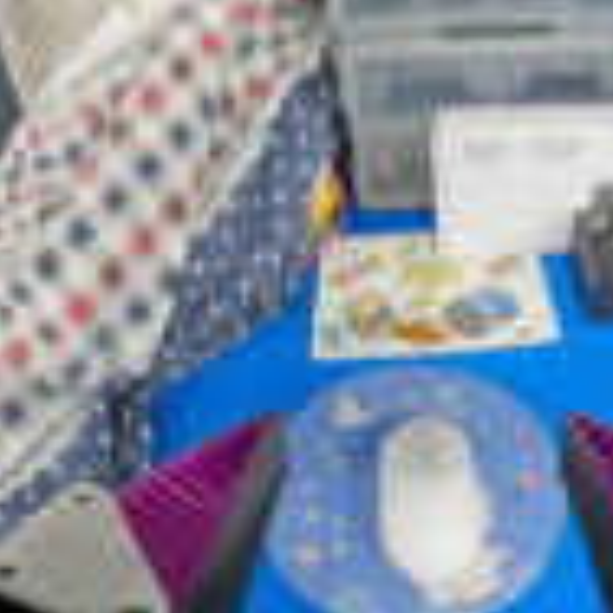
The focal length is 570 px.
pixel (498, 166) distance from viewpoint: 44.6 cm
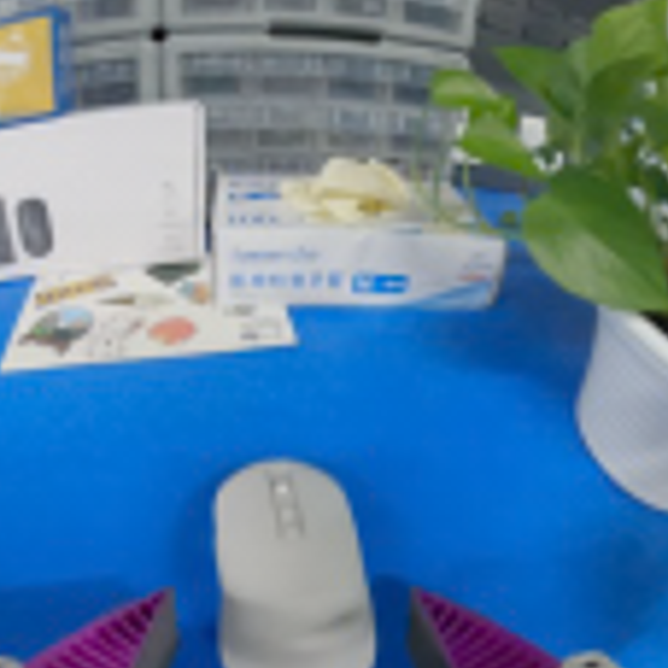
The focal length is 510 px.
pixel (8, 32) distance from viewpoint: 27.1 cm
